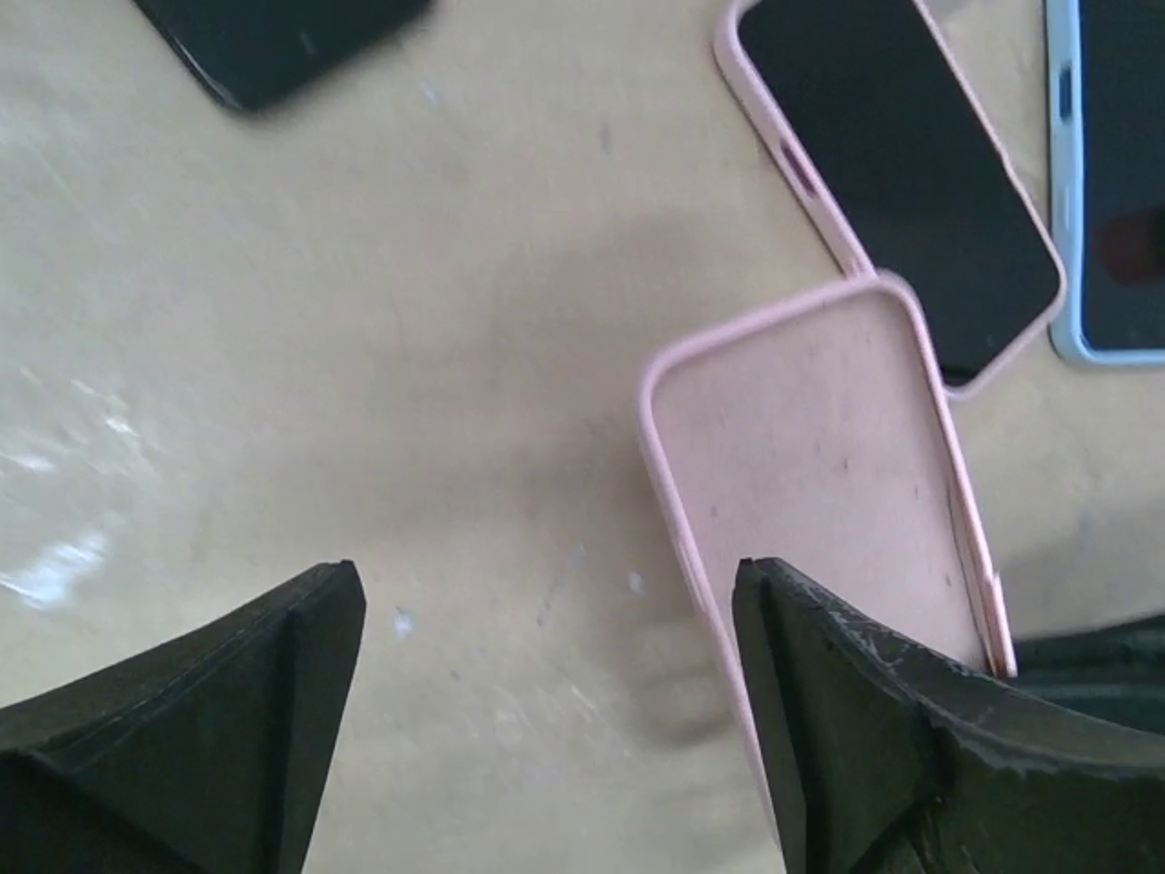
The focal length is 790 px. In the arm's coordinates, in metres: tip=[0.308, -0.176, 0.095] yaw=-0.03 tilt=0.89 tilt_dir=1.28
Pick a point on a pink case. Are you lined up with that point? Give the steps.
Pink case: at (803, 454)
Where the gripper would land if lowered straight down: (476, 536)
Error right in the image ≈ 0.067 m
Error up in the image ≈ 0.024 m
Image right, in the arm's axes = (cos(yaw), sin(yaw)) = (cos(-0.03), sin(-0.03)) = (1.000, -0.030)
Image up, in the arm's axes = (-sin(yaw), cos(yaw)) = (0.030, 1.000)
Move = error right * image right + error up * image up = 0.067 * (1.000, -0.030) + 0.024 * (0.030, 1.000) = (0.068, 0.022) m
Target = tip + move = (0.308, -0.176) + (0.068, 0.022) = (0.376, -0.154) m
Length of the move = sqrt(0.068^2 + 0.022^2) = 0.071 m
Lined up (within 0.02 m)? 0.071 >= 0.02, so no
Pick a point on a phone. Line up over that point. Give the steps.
Phone: at (840, 71)
Where the gripper would land if lowered straight down: (476, 536)
Error right in the image ≈ 0.112 m
Error up in the image ≈ 0.147 m
Image right, in the arm's axes = (cos(yaw), sin(yaw)) = (cos(-0.03), sin(-0.03)) = (1.000, -0.030)
Image up, in the arm's axes = (-sin(yaw), cos(yaw)) = (0.030, 1.000)
Move = error right * image right + error up * image up = 0.112 * (1.000, -0.030) + 0.147 * (0.030, 1.000) = (0.116, 0.144) m
Target = tip + move = (0.308, -0.176) + (0.116, 0.144) = (0.424, -0.032) m
Length of the move = sqrt(0.116^2 + 0.144^2) = 0.185 m
Lined up to begin with (within 0.02 m)? 0.185 >= 0.02, so no
